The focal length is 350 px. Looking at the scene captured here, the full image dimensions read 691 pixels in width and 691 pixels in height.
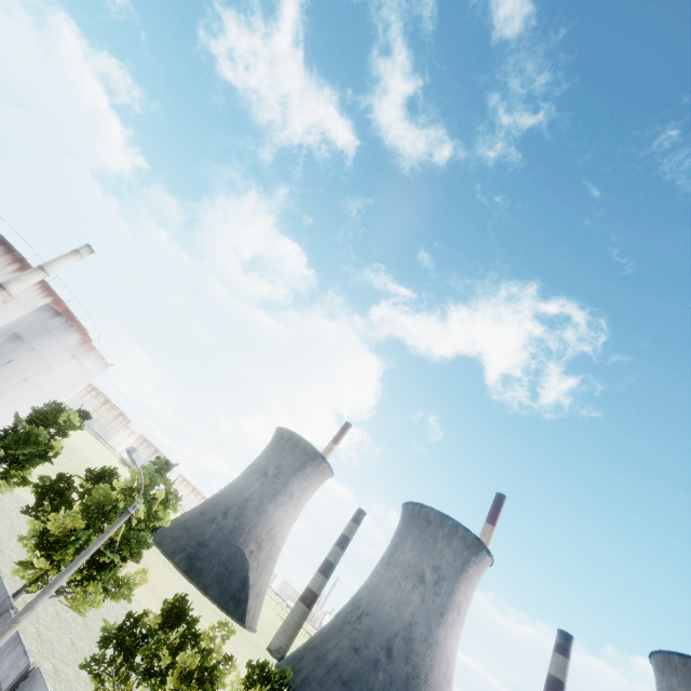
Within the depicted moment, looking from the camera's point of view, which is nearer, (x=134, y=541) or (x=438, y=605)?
(x=134, y=541)

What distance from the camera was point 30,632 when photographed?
2100cm

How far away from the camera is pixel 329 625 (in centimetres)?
7438

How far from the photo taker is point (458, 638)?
240ft

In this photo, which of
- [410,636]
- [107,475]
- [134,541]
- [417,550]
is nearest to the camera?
[134,541]

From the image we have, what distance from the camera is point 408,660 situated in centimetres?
6488

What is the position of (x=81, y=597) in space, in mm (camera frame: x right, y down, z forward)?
(-12547, 11983, 16422)

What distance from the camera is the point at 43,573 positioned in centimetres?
1538

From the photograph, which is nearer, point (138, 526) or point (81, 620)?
point (138, 526)

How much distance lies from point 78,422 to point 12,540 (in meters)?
14.0

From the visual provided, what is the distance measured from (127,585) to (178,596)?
12.1ft

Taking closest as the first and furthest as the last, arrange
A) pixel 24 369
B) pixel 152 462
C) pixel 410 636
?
pixel 152 462, pixel 24 369, pixel 410 636

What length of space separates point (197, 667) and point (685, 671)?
92150 millimetres

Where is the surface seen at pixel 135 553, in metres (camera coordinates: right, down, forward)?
(-14.20, 14.05, 23.36)

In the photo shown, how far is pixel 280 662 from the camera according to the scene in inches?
2884

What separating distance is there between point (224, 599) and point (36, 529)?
269ft

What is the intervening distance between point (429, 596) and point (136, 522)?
76041 mm

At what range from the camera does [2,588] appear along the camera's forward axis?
1427 centimetres

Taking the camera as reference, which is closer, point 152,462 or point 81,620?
point 152,462

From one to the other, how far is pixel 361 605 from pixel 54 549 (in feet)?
253

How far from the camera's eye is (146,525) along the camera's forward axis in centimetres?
1816

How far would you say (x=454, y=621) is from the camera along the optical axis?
72.6m

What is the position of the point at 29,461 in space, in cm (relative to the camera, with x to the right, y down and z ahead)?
(-2214, 814, 2422)
